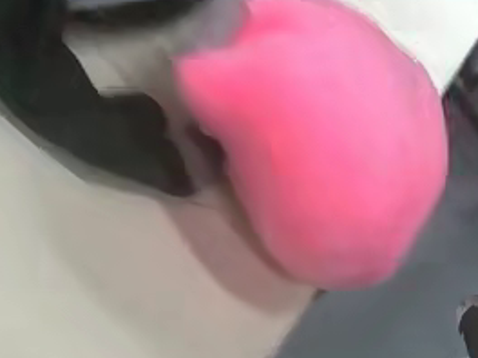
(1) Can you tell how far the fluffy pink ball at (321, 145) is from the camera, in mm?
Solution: 187mm
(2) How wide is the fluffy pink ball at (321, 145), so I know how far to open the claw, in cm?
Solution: 7.7cm
